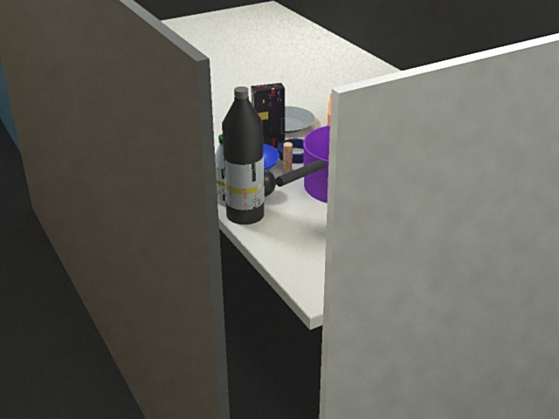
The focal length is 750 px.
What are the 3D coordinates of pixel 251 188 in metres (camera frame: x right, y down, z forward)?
(-0.060, -0.047, 1.655)

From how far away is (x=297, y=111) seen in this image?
216.4cm

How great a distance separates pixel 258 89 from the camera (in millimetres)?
1915

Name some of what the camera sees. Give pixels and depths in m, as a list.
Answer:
- cylinder (287, 157): 1.874 m

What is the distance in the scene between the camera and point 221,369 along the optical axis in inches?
53.65

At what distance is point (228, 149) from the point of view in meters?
1.61

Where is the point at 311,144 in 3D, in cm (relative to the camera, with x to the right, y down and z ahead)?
(7.8, -16.0, 185.3)

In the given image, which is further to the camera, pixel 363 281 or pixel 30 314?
pixel 30 314

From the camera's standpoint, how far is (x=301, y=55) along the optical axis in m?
2.57

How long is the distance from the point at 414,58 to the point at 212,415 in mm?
1381

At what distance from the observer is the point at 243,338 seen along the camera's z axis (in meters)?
2.36

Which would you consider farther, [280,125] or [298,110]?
[298,110]

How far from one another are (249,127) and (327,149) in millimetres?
367

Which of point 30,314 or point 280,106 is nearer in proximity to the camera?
point 280,106

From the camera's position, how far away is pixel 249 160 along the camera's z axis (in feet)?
5.30

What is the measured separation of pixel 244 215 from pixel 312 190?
0.20m

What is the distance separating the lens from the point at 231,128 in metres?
1.58

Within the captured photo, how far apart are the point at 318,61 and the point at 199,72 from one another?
1525 mm
